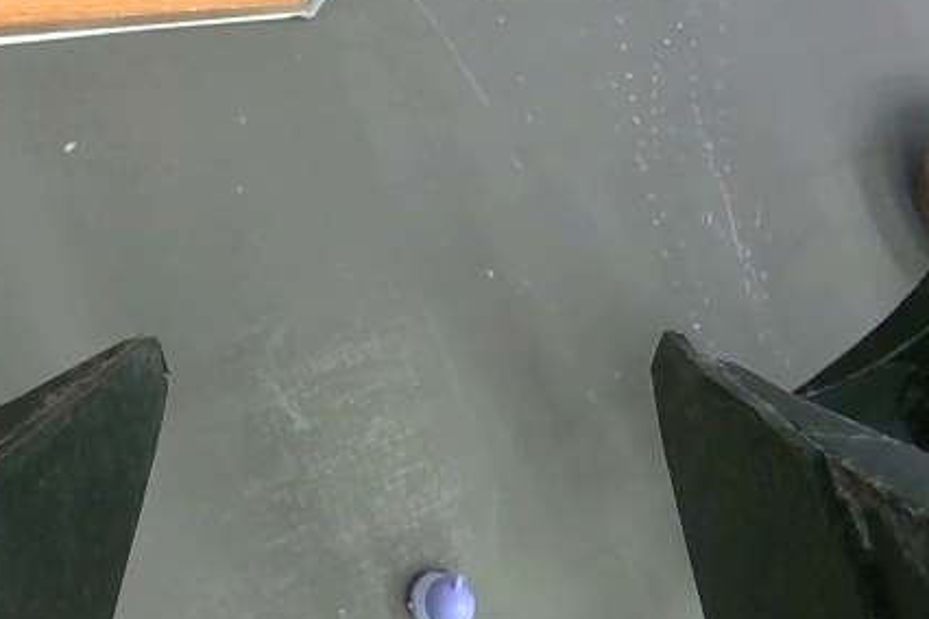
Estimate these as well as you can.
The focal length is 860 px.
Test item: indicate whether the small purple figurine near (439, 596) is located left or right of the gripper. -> right
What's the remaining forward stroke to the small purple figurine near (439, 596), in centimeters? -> 1.4
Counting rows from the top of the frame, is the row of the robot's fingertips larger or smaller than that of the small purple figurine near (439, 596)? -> smaller
